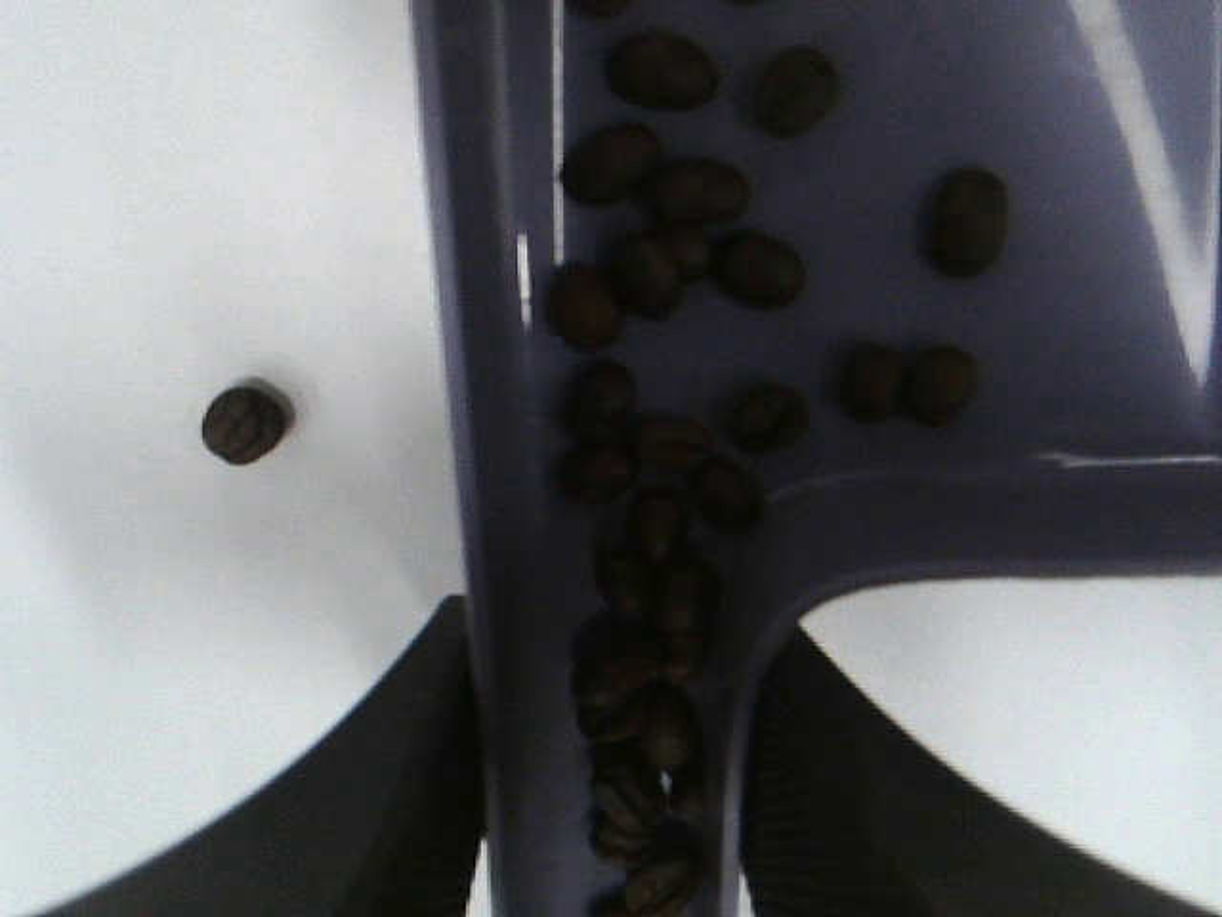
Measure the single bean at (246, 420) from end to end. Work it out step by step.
True span ≈ 1.1 cm
Opposite edges: (217, 456), (274, 387)
Span in the image = sqrt((274 - 217)^2 + (456 - 387)^2) = 89 px
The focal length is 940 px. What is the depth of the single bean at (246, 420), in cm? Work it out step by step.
Depth = focal length * true span / span in the image = 940 * 1.1 / 89 = 11.6 cm
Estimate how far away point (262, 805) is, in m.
0.073
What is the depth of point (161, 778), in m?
0.146
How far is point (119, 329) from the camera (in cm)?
12.0
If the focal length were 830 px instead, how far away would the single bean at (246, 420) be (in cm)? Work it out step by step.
Depth = focal length * true span / span in the image = 830 * 1.1 / 89 = 10.3 cm
